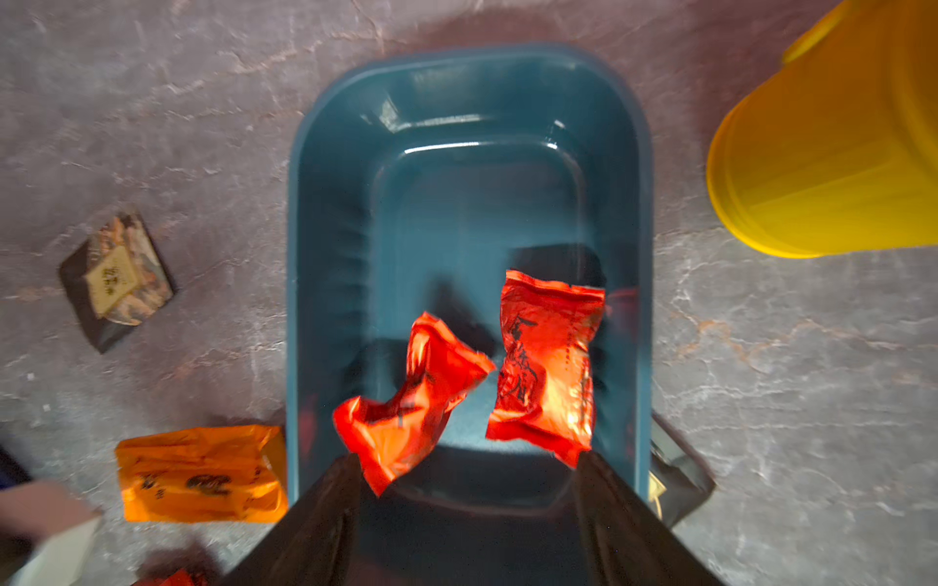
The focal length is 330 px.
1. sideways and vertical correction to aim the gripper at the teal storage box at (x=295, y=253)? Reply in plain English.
Aligning the claw with the teal storage box at (x=295, y=253) in the end effector's frame takes 0.082 m to the left and 0.030 m up.
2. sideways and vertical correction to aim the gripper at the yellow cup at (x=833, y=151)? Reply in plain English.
Aligning the claw with the yellow cup at (x=833, y=151) in the end effector's frame takes 0.128 m to the right and 0.076 m up.
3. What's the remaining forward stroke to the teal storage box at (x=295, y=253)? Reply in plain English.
The remaining forward travel before the fingers are even with the teal storage box at (x=295, y=253) is 0.086 m.
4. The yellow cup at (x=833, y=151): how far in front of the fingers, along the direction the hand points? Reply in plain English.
Only counting the approach direction, the yellow cup at (x=833, y=151) is forward of the fingertip plane by 0.060 m.
